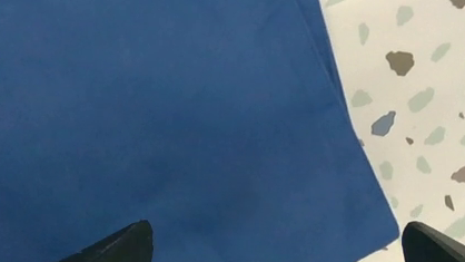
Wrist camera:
Q: How far across, left or right, is the cloth at column 125, row 67 from the jaws? [cm] Number only. Use signs: + is right.
A: -7.3
Q: Going 4 cm along the direction the fingers point: short of the cloth at column 125, row 67 still? (yes/no)
A: Yes
